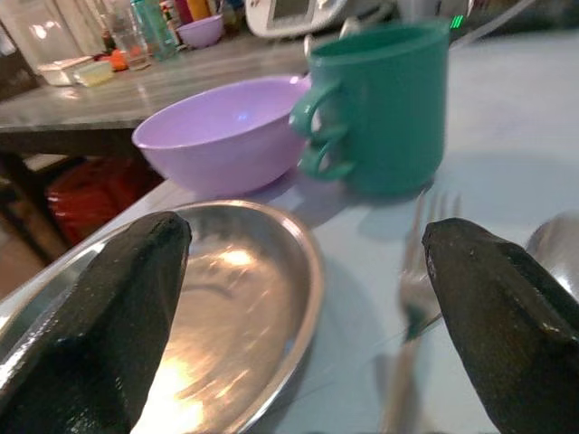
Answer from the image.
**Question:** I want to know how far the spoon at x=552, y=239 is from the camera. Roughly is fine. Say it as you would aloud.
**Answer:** six inches

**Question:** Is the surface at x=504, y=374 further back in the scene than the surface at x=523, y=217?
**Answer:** no

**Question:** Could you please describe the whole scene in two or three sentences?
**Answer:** A pale tabletop holds a shiny metal dish, a purple bowl, a green mug and a fork, with another rounded metal utensil at the right edge. Two dark gripper fingers reach in from the lower left and lower right. Behind them, a second surface holds bottles, small containers and other blurry items.

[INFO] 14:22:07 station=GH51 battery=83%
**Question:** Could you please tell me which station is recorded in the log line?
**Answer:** Station GH51

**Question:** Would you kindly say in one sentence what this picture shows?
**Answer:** It shows a robot gripper's view of dishes and cutlery on a light table, with a cluttered surface in the background.

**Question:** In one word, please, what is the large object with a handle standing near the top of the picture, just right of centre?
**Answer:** Mug

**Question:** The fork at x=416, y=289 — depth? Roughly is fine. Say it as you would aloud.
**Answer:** seven inches

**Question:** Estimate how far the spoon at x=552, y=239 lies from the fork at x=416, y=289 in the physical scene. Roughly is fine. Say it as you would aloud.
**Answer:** two inches

